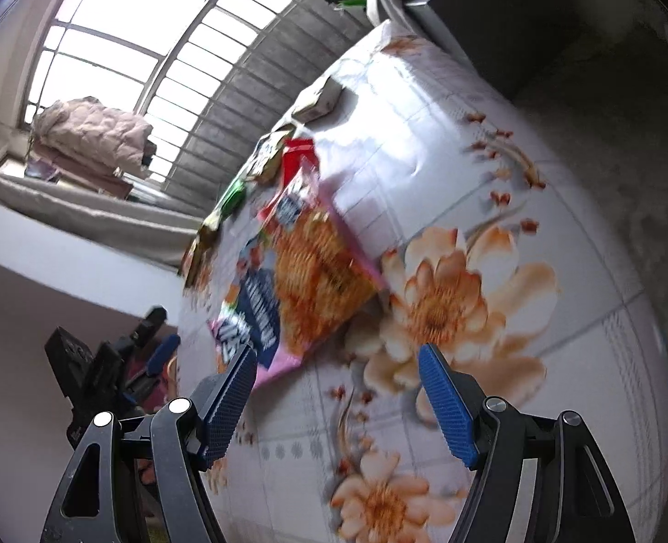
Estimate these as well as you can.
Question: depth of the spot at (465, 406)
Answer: Approximately 7.2 centimetres.

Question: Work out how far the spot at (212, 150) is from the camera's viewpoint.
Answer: About 193.6 centimetres from the camera.

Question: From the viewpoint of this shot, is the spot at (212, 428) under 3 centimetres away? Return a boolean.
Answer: False

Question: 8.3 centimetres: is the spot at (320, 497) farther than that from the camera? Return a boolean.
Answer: True

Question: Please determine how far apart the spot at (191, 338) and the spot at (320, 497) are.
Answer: Best guess: 35.8 centimetres.

